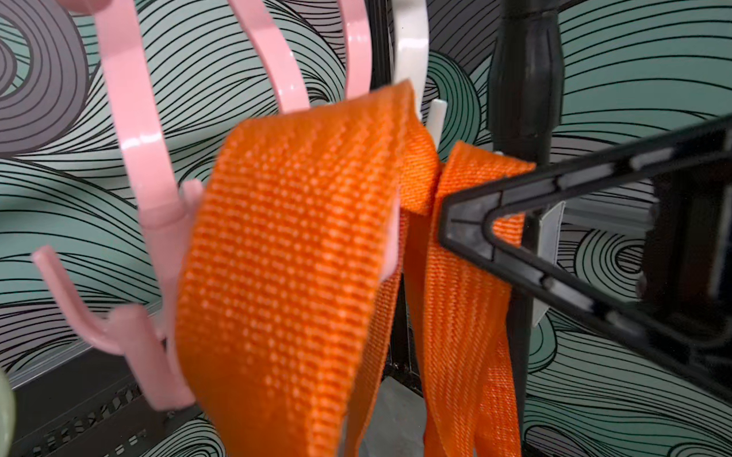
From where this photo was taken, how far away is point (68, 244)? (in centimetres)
Approx. 39.8 centimetres.
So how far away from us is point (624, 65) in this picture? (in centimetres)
Approx. 49.4 centimetres.
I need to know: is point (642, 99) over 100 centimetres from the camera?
No.
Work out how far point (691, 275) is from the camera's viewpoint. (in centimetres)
Approx. 11.5 centimetres.
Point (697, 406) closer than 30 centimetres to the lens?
No.
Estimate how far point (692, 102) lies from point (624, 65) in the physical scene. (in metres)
Approx. 0.072 metres.
